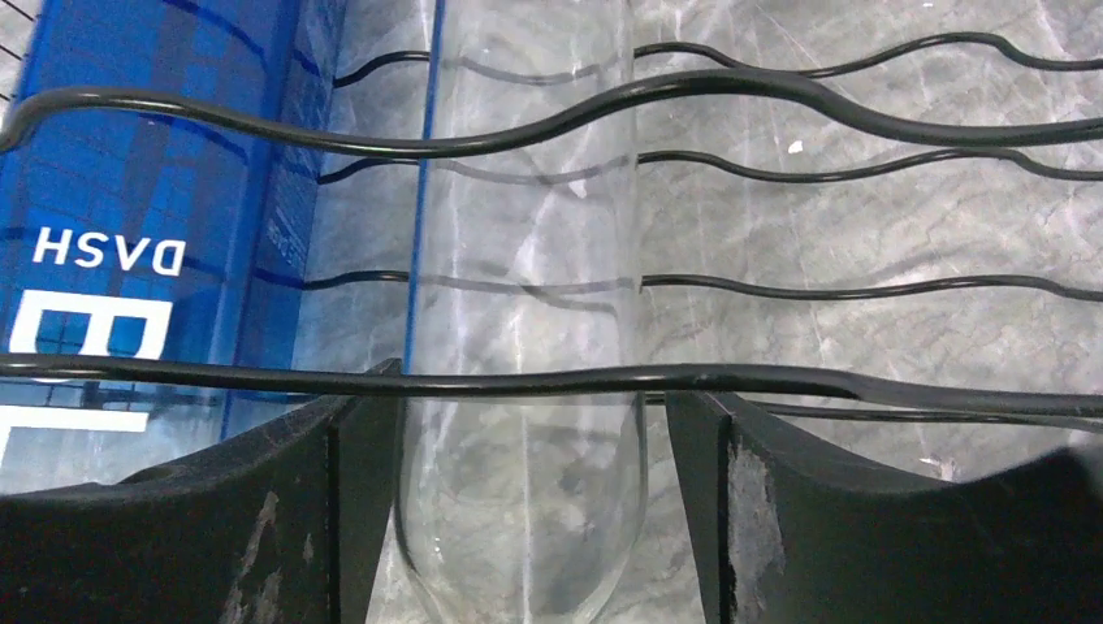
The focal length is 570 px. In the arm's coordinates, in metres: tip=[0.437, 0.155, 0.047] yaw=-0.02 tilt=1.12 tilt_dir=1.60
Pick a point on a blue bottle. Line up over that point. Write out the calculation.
Blue bottle: pixel (159, 204)
Spot straight below the gripper: (557, 394)
Error right in the picture ≈ -0.088 m
Error up in the picture ≈ 0.038 m
Picture right, in the arm's axes = (cos(yaw), sin(yaw)) = (cos(-0.02), sin(-0.02)) = (1.000, -0.020)
Picture up, in the arm's axes = (-sin(yaw), cos(yaw)) = (0.020, 1.000)
Move = error right × picture right + error up × picture up = -0.088 × (1.000, -0.020) + 0.038 × (0.020, 1.000) = (-0.087, 0.040) m
Target = tip + move = (0.437, 0.155) + (-0.087, 0.040) = (0.350, 0.195) m
Distance to move = √((-0.087)² + 0.040²) = 0.096 m
Lined up before moving (within 0.02 m)? 0.096 ≥ 0.02, so no
